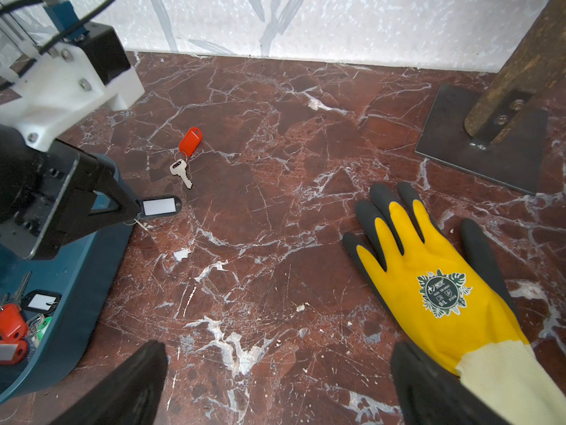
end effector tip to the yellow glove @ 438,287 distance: 20.6 centimetres.
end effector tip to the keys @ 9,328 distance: 35.9 centimetres.
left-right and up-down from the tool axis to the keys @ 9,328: 30.7 centimetres to the left, 14.0 centimetres down.
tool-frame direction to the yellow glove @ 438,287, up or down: Down.
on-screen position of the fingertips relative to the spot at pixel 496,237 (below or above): Below.
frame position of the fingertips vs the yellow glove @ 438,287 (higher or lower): Lower.
